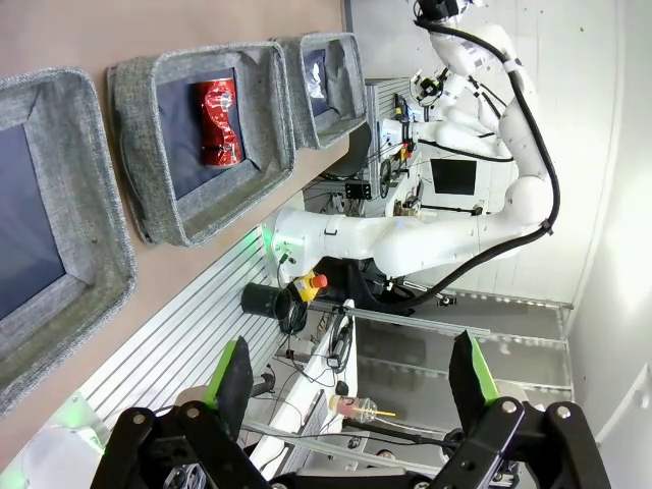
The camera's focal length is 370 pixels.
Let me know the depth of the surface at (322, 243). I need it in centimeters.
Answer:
94.7 centimeters.
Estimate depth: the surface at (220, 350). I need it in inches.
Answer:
32.7 inches.
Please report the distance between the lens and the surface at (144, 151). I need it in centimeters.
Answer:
33.6 centimeters.
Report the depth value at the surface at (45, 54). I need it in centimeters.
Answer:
24.2 centimeters.
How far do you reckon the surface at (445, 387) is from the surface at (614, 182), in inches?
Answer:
98.3 inches.
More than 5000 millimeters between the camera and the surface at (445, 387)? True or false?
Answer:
False.
